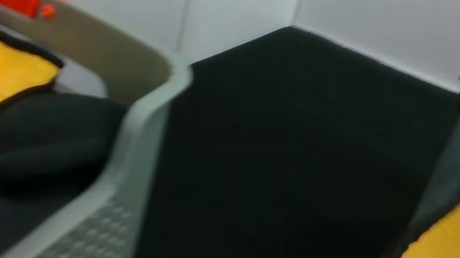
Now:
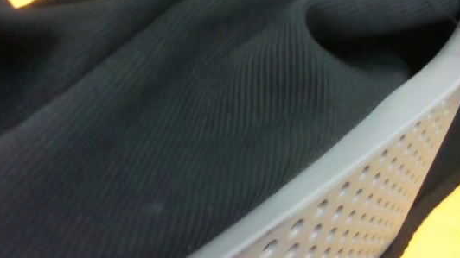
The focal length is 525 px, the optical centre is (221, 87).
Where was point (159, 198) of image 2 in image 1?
out of view
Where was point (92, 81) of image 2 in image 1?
out of view
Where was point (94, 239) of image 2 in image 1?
out of view
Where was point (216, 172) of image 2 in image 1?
out of view
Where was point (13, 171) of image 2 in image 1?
out of view
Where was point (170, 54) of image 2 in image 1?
out of view
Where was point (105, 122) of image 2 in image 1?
out of view
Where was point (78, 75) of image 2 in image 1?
out of view
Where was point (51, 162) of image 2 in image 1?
out of view
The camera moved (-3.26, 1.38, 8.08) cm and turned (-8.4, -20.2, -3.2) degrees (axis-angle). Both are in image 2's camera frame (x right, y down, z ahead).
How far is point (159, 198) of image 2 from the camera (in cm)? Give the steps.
Same point in image 1: out of view, so can't triangulate
Estimated depth ≈ 8.9 cm
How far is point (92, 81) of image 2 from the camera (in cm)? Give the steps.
Same point in image 1: out of view, so can't triangulate
Estimated depth ≈ 9.6 cm
